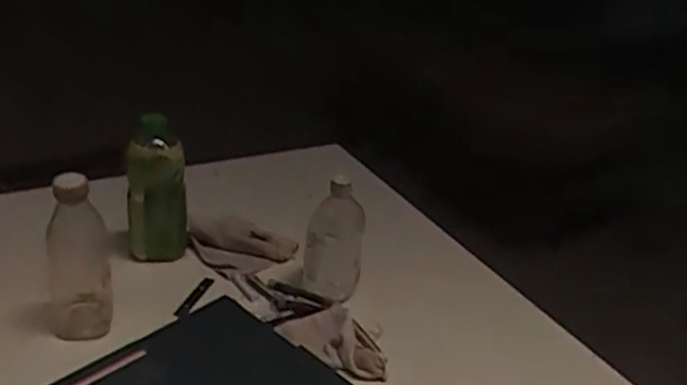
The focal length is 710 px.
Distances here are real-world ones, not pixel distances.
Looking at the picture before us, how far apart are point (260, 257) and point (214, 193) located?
17.3 centimetres

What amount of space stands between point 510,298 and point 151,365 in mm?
604

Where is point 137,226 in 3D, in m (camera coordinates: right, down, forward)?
(-0.313, 0.052, 1.083)

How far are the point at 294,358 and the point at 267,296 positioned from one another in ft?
0.611

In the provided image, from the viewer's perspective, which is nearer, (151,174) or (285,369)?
(285,369)

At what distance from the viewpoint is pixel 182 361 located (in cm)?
80.4

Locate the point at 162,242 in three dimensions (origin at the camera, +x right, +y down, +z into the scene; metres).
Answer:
(-0.271, 0.074, 1.067)

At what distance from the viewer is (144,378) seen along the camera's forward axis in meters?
0.766

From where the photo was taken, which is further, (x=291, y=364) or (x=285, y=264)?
(x=285, y=264)

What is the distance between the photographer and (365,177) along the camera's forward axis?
1.357m

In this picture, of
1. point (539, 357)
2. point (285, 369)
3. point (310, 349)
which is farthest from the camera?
point (539, 357)

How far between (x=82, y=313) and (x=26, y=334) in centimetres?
7.3

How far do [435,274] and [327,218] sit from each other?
10.86 inches

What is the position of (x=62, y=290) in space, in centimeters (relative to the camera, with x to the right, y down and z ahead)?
(-35.1, 12.2, 88.8)

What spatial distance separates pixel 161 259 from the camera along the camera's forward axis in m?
1.088

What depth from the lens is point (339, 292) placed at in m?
1.019

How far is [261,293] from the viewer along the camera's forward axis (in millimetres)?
1045

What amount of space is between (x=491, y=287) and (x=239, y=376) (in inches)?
20.19

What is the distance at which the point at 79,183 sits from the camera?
86.2cm

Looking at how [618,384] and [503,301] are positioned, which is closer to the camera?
[618,384]

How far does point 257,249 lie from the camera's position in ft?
3.672

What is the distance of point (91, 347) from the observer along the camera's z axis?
37.30 inches

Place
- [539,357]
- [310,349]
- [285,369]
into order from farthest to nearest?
[539,357]
[310,349]
[285,369]
